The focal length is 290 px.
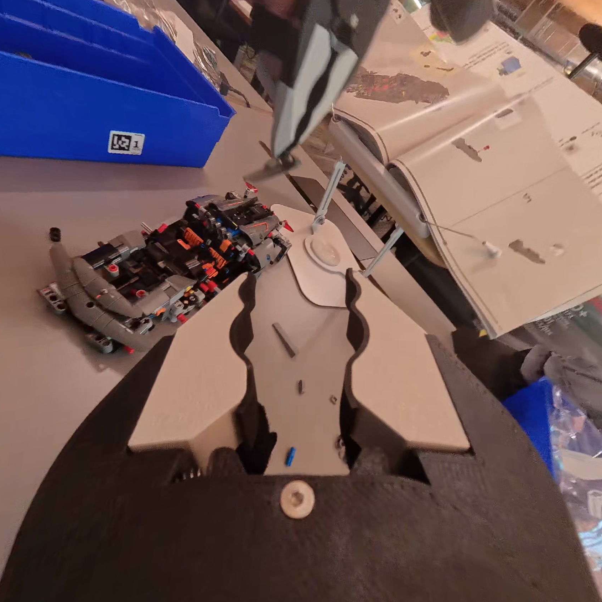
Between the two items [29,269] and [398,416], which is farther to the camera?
[29,269]

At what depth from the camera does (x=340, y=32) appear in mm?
226

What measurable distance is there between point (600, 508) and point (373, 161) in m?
0.428

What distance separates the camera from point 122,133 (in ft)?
1.122

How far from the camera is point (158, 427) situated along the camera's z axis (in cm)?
6.5

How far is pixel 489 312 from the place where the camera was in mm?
317

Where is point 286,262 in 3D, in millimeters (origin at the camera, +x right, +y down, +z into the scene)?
(-21, -60, 446)

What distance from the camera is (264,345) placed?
32.8cm

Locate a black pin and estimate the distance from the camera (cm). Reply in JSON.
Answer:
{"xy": [300, 386], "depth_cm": 31.9}

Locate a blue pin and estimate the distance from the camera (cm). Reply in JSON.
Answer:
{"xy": [290, 455], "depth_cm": 26.4}

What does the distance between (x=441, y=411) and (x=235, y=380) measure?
5.2 centimetres

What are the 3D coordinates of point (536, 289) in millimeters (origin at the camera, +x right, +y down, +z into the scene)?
(263, -13, 320)

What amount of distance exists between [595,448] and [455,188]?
343mm

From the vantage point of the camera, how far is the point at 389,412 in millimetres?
68

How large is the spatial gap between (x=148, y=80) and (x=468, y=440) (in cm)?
65.3

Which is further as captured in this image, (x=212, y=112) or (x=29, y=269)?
(x=212, y=112)

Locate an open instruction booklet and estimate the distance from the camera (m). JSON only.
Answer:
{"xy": [495, 199], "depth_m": 0.339}

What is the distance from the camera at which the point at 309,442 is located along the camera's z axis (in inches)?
11.30

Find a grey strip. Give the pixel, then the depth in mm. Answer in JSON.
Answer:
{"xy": [284, 340], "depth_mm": 342}

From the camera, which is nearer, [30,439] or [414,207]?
[30,439]

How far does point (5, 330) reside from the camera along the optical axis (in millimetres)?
210
